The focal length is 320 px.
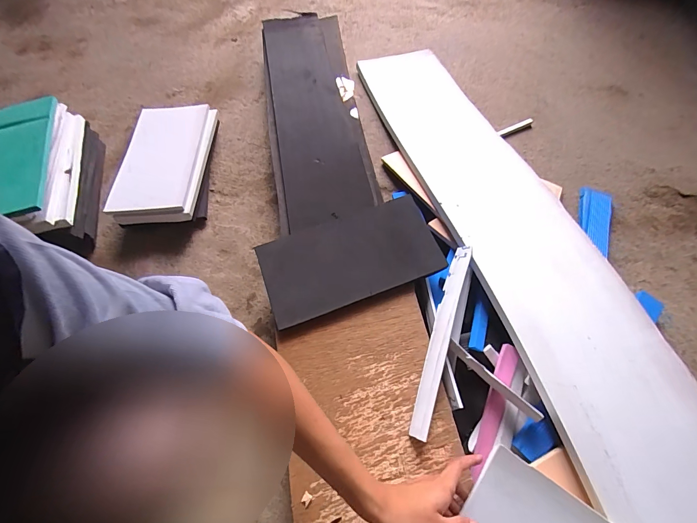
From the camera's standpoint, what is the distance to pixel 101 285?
22.4 centimetres

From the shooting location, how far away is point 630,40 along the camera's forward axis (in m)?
0.873

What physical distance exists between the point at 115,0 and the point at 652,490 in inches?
70.38

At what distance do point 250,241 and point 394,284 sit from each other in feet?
1.035

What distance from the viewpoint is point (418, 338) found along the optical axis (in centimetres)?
47.8

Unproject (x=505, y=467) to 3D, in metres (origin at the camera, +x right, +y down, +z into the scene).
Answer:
(0.181, 0.238, 0.373)

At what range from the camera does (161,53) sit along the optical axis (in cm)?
95.5

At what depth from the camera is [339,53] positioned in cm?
85.9

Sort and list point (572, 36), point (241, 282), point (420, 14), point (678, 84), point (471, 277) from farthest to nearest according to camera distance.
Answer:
point (420, 14), point (572, 36), point (678, 84), point (241, 282), point (471, 277)

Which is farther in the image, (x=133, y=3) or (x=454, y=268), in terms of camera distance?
(x=133, y=3)

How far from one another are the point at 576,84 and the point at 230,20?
101.8 centimetres

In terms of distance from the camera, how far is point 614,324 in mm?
445

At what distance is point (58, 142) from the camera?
2.121ft

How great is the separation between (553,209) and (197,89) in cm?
89.5

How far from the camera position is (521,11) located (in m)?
0.958

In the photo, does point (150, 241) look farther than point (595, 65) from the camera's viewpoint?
No

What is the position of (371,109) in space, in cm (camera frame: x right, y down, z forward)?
(5.6, -37.2, 79.5)

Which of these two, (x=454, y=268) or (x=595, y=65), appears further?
(x=595, y=65)

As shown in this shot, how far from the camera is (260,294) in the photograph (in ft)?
1.963

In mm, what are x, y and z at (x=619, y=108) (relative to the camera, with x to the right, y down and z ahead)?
(640, -360, 764)

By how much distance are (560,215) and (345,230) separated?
0.361m

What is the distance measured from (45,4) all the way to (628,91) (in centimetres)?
182.0

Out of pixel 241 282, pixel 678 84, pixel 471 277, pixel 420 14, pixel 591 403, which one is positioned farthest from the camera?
pixel 420 14
